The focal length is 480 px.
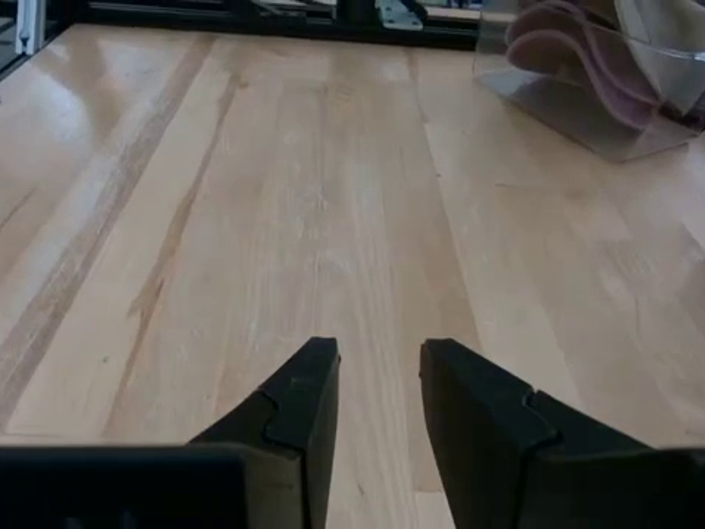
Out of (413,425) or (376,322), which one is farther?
(376,322)

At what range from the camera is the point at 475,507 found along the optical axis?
0.250 ft

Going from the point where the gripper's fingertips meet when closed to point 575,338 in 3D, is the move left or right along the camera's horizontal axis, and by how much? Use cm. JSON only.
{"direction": "right", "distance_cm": 12.1}

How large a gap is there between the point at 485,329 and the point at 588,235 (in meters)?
0.134

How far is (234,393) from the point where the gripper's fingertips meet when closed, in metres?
0.141

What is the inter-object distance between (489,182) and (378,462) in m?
0.256

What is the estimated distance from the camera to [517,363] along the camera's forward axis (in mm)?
260

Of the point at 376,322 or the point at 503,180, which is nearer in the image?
the point at 376,322

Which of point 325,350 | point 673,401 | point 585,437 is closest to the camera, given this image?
point 585,437

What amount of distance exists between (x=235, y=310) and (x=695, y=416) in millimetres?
246

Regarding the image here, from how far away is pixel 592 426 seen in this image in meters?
0.065

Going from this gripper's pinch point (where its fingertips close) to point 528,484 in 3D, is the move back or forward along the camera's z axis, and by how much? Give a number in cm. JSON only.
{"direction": "back", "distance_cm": 4.9}

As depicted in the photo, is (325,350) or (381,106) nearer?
(325,350)

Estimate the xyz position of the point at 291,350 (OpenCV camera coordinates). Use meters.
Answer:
(-0.032, 0.045, 0.251)

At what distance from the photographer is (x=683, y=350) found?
0.278 metres

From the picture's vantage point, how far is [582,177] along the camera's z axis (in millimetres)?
412

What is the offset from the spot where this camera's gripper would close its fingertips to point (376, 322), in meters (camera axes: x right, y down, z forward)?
(0.007, 0.013, 0.161)

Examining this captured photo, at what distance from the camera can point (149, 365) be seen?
9.25 inches

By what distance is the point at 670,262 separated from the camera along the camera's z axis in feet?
1.106

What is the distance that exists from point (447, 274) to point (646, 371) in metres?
0.121

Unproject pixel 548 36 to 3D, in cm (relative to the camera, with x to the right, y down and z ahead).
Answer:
(17.8, -20.8, 44.2)

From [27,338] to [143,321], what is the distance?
0.057 meters

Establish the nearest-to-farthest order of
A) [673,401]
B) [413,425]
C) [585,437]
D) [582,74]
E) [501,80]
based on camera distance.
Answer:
[585,437], [413,425], [673,401], [582,74], [501,80]

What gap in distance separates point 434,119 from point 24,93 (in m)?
0.386

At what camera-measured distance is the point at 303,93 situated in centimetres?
48.3

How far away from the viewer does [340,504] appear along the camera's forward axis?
7.71 inches

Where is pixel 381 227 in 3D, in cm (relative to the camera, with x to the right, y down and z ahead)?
(2.0, -2.6, 33.5)
